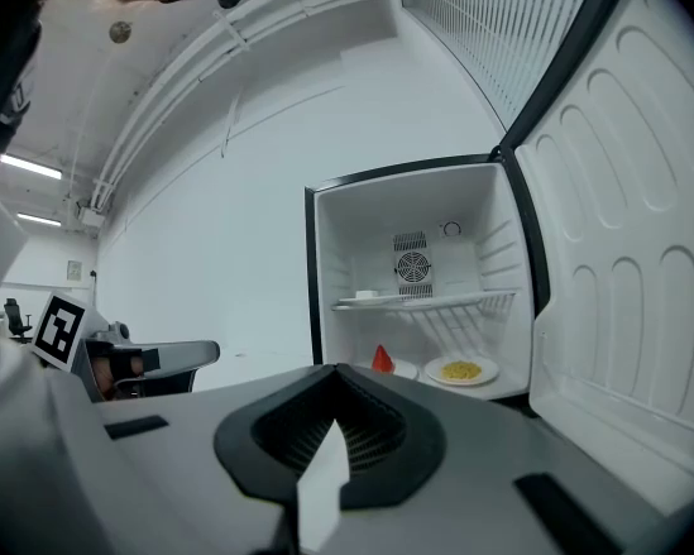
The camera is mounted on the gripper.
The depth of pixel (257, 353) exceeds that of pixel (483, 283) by 371 mm.
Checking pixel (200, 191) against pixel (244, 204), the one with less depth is pixel (244, 204).
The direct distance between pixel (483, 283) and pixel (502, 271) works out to 106 mm.
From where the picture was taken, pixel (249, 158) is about 957 mm away.
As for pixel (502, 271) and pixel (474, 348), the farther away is pixel (474, 348).
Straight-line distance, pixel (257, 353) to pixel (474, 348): 853 mm.
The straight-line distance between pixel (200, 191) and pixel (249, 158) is 517 mm.
